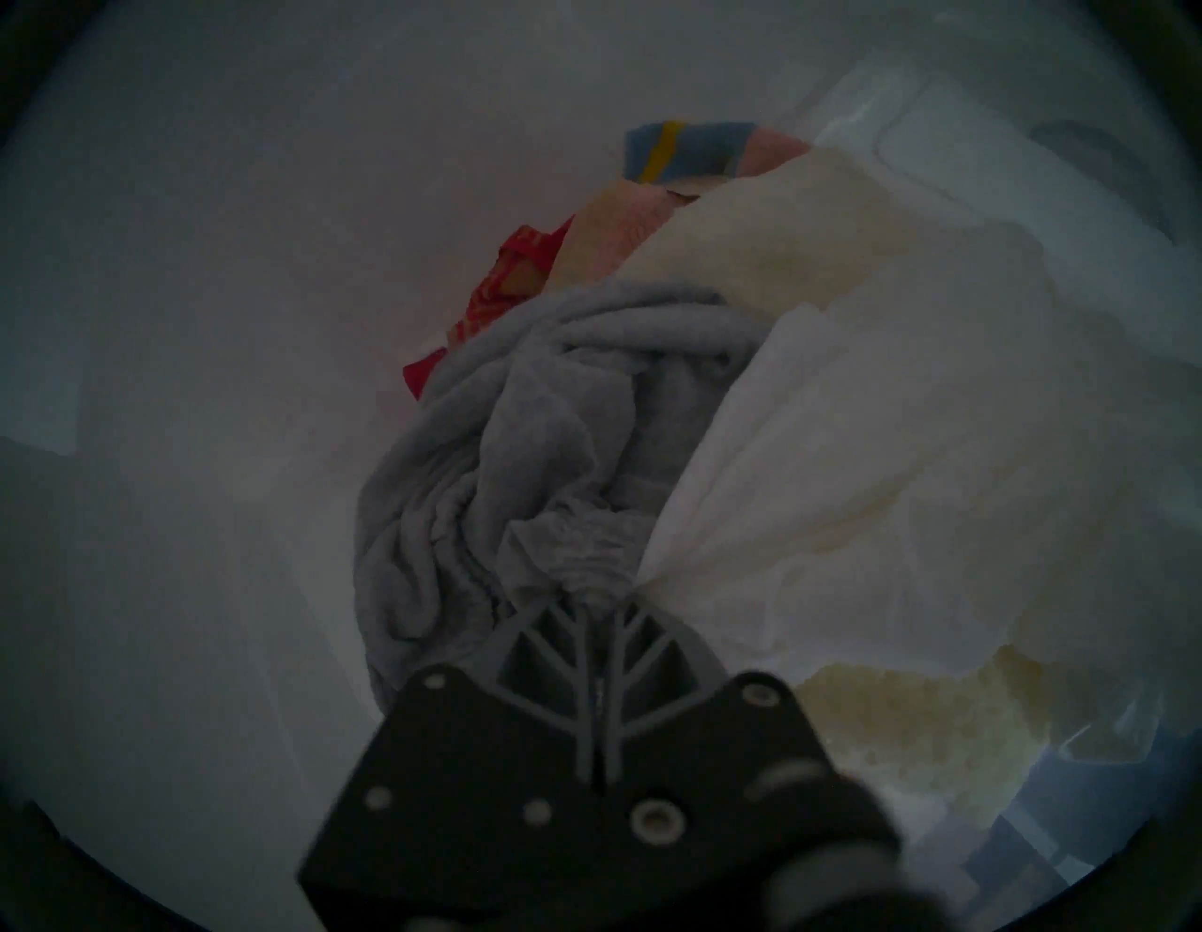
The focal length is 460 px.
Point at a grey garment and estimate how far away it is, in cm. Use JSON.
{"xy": [544, 454], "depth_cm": 14.1}
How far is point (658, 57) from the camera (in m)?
0.374
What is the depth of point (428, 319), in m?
0.383
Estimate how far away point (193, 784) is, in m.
0.173
